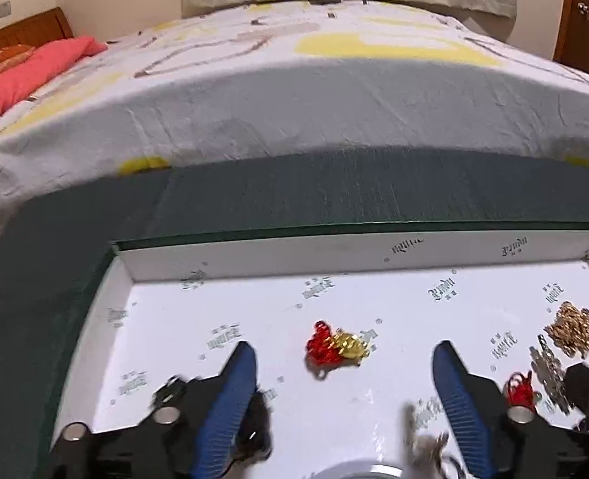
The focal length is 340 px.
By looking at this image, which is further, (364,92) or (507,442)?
(364,92)

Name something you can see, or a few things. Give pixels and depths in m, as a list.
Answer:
- red-and-gold charm [339,348]: 0.151 m

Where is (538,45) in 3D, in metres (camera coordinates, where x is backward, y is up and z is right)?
(-1.351, 1.186, 1.345)

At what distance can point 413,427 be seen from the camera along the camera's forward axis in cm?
12.7

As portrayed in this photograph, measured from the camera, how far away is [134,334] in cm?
18.1

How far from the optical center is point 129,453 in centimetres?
6.7

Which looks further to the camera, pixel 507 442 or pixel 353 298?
pixel 353 298

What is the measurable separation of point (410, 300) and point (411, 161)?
19.4 centimetres

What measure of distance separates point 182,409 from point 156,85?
392 millimetres

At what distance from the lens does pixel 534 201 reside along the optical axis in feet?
0.85

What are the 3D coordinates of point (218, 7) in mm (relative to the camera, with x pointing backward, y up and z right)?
(-1384, 1155, -422)

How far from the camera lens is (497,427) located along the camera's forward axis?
0.207ft

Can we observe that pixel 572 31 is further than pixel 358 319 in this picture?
Yes

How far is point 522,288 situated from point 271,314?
152 mm

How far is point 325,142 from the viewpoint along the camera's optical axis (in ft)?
1.19

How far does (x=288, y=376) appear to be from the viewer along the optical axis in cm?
15.4

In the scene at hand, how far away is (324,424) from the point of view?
134 mm

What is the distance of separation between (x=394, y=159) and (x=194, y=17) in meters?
1.64
